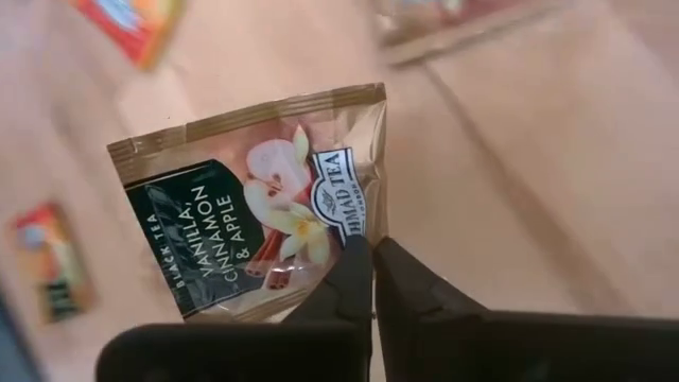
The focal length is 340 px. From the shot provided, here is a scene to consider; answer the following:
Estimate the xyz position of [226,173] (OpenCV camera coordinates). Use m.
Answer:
(-0.033, -0.006, 0.105)

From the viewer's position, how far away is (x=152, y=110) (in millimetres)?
175

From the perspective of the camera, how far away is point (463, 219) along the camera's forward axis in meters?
0.12

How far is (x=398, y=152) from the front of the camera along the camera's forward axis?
0.413ft

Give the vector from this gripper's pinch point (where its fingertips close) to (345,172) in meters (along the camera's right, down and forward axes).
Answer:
(-0.008, -0.025, -0.006)

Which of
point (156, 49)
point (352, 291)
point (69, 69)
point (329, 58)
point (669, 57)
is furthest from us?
point (69, 69)

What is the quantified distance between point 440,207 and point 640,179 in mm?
57

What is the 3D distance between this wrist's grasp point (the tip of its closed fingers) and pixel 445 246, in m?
0.03

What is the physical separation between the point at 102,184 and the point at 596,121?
23.5cm

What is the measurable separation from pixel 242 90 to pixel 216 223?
0.228ft

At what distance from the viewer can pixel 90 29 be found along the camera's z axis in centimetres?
18.7

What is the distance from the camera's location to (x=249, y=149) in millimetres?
104

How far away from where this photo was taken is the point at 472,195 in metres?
0.12

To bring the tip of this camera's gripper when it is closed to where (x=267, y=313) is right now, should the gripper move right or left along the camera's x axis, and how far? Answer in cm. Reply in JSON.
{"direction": "left", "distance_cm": 3.3}

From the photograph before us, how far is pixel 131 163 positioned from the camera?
0.10 m

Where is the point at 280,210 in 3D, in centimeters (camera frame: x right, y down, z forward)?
(-1.7, 0.5, 10.8)

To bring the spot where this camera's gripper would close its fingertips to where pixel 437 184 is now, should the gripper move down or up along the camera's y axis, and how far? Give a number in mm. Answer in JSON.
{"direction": "up", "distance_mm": 22}

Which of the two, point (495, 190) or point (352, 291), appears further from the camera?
point (495, 190)

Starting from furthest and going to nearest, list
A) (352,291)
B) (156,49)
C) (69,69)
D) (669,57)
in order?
(69,69) > (156,49) > (669,57) > (352,291)

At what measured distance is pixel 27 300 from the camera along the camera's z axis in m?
0.25

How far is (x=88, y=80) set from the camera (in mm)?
193

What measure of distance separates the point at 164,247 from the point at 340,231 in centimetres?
5.6

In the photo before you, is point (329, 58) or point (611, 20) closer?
point (611, 20)

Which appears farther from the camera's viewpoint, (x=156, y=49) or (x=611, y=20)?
(x=156, y=49)

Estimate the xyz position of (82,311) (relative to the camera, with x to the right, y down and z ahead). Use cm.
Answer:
(-16.3, 7.6, 21.9)

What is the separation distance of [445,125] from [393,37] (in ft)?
0.12

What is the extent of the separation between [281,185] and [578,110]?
0.09 m
